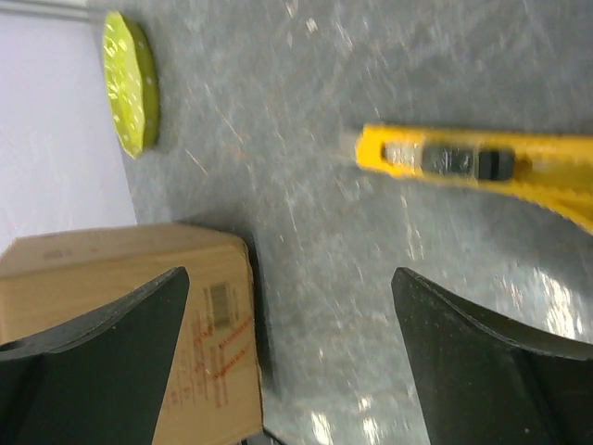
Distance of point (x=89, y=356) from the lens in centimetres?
~7.8 cm
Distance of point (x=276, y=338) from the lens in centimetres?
~34.3 cm
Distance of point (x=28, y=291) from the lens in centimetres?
~23.6 cm
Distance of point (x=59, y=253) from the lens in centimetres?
~28.9 cm
